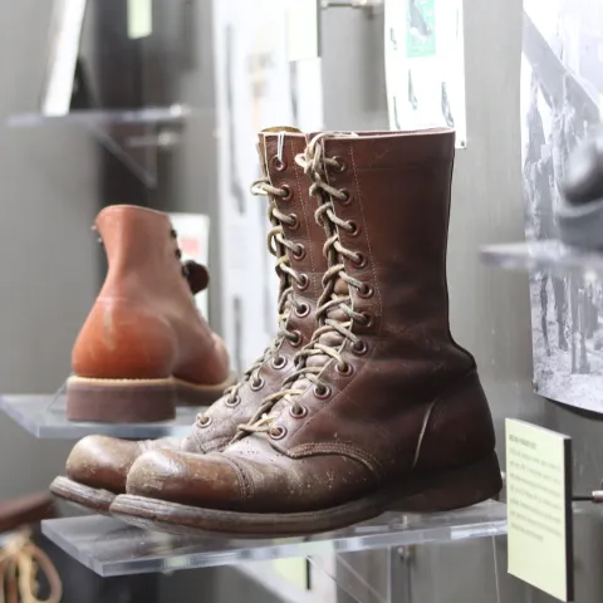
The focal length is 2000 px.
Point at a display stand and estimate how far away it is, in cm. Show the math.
Pixel: (220, 550)
Endpoints: (50, 539), (503, 528)
Size in pixels = √((503 - 50)² + (539 - 528)²) = 453 px
Physical size ≈ 30.8 cm
Depth = focal length · physical size / size in pixels = 2000 · 30.8 / 453 = 136.0 cm
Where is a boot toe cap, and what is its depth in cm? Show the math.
Pixel: (185, 479)
Endpoints: (130, 471), (240, 488)
Size in pixels = √((240 - 130)² + (488 - 471)²) = 111 px
Physical size ≈ 7.3 cm
Depth = focal length · physical size / size in pixels = 2000 · 7.3 / 111 = 131.5 cm
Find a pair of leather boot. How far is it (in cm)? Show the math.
Pixel: (339, 378)
Endpoints: (234, 533), (452, 133)
Size in pixels = √((452 - 234)² + (533 - 133)²) = 456 px
Physical size ≈ 31.4 cm
Depth = focal length · physical size / size in pixels = 2000 · 31.4 / 456 = 137.7 cm
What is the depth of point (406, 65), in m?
1.639
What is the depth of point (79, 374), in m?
1.738
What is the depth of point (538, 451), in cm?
125.6
